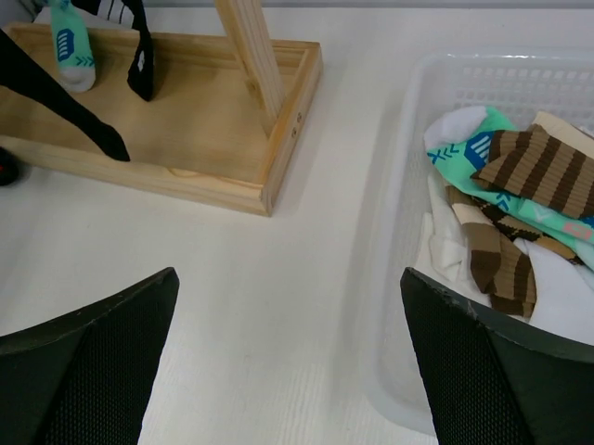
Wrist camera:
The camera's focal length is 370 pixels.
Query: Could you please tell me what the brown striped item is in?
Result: A clear plastic bin
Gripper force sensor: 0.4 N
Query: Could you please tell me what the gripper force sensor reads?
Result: 0.4 N
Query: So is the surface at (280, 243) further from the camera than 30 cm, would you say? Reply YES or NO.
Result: YES
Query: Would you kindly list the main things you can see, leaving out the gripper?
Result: Socks, a plastic bin, a wooden frame with a post
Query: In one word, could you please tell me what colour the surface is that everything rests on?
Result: White
